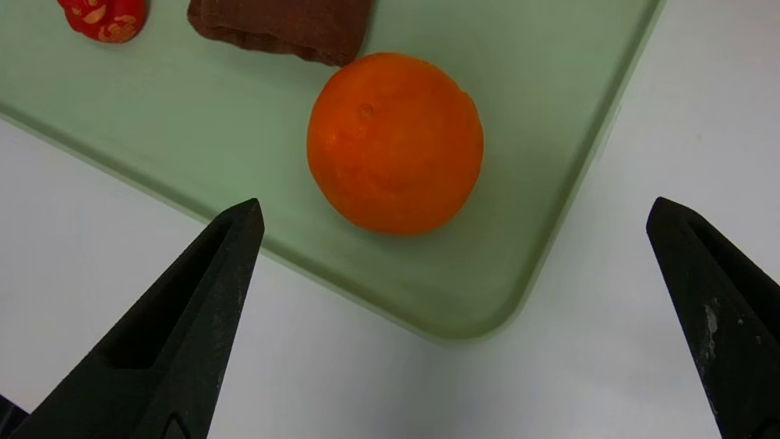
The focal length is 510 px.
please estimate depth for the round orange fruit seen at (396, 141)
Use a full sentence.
The camera sees the round orange fruit seen at (396, 141) at a depth of 19 cm.
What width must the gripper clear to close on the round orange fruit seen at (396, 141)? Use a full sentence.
The round orange fruit seen at (396, 141) has a width of 7 cm.
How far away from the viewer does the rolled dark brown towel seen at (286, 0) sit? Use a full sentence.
The rolled dark brown towel seen at (286, 0) lies at roughly 22 cm from the camera.
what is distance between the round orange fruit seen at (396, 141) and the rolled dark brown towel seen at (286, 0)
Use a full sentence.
From the round orange fruit seen at (396, 141) to the rolled dark brown towel seen at (286, 0) it is 9 cm.
